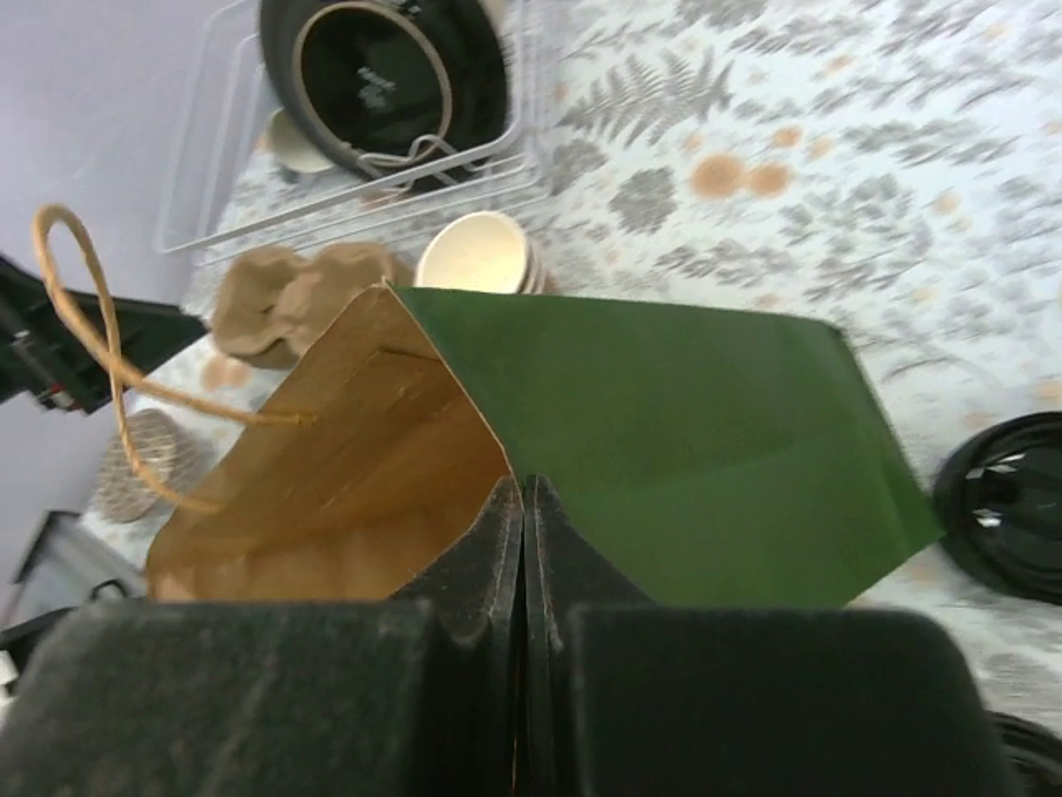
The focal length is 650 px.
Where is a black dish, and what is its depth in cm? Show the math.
Location: (370, 75)
Endpoints: (276, 88), (506, 88)
Size in the image = 506 - 276 = 230 px
Real size ~ 20.6 cm
Distance = focal length * real size / size in the image = 650 * 20.6 / 230 = 58.2 cm
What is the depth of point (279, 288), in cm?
63.8
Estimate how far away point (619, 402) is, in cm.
19.5
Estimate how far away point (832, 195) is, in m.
0.470
